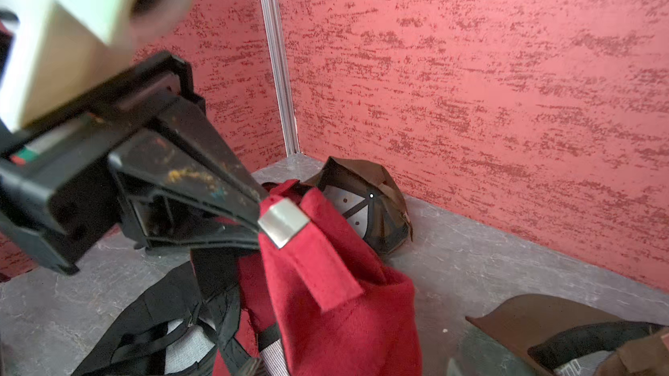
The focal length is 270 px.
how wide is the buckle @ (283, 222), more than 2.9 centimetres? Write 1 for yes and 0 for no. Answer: 0
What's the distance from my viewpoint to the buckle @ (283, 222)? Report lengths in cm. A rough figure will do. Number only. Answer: 12
